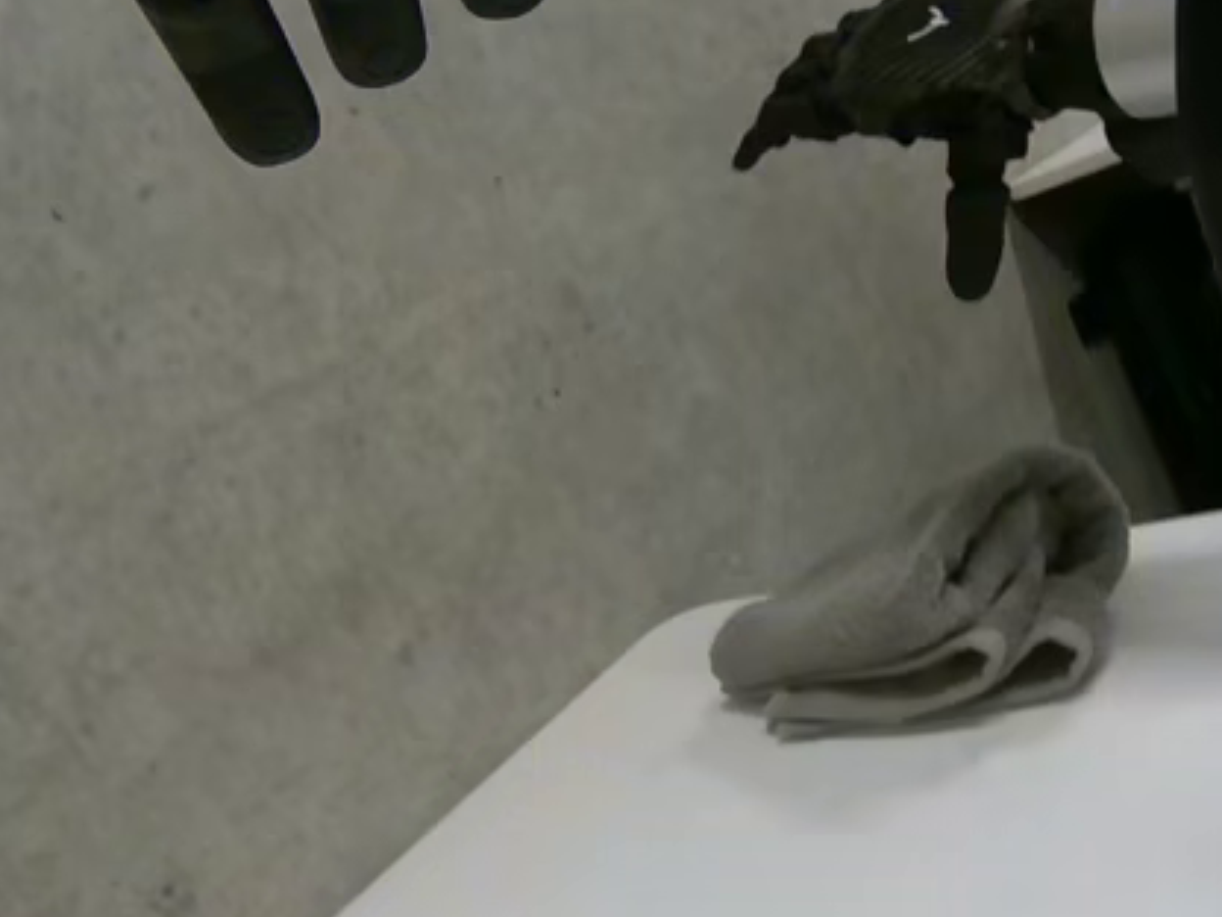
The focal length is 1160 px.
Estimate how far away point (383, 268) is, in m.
0.836
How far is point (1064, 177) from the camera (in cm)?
169.5
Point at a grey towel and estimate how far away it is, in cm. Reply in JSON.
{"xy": [938, 603], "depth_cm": 56.8}
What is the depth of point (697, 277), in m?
1.113
